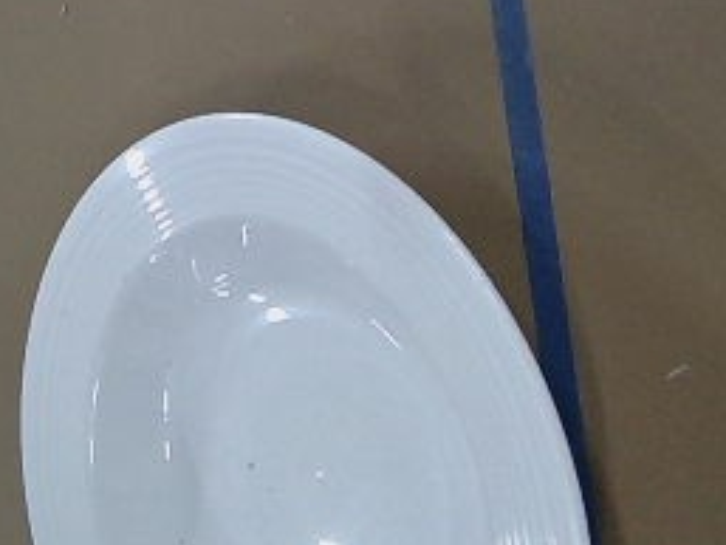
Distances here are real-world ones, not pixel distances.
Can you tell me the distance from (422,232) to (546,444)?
57 millimetres

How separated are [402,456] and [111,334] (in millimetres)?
110

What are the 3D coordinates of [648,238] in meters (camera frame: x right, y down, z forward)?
(0.067, -0.009, 0.319)

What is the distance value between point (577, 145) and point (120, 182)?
14.4 centimetres

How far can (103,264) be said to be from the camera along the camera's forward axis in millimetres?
410

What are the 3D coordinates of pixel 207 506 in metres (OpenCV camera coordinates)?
(-0.049, 0.074, 0.418)

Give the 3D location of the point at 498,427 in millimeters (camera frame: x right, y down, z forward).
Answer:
(31, 36, 314)

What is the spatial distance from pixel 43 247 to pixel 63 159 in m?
0.037

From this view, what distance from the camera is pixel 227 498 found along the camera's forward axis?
413mm

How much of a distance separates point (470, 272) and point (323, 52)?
0.102m

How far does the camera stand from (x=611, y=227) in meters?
0.325

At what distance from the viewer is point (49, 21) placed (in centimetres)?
47.1

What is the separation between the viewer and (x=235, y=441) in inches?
16.05

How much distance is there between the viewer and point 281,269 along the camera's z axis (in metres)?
0.376

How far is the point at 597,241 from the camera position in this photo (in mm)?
328

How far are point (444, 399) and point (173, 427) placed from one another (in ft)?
0.362

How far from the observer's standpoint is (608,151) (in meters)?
0.323

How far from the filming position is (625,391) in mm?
328
